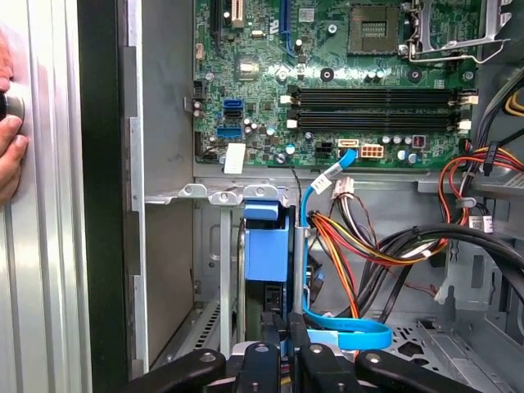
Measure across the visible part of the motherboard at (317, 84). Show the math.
Physical size ≈ 24.6 cm
Opposite edges: (193, 84), (474, 84)
Size in pixels = 474 − 193 = 281 px
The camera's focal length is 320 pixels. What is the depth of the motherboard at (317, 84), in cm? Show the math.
Distance = focal length × physical size / size in pixels = 320 × 24.6 / 281 = 28.0 cm
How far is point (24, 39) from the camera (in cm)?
32.8
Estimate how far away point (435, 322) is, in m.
0.31
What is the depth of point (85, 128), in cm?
14.7
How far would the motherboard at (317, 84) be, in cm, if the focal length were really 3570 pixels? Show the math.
Distance = focal length × physical size / size in pixels = 3570 × 24.6 / 281 = 312.5 cm
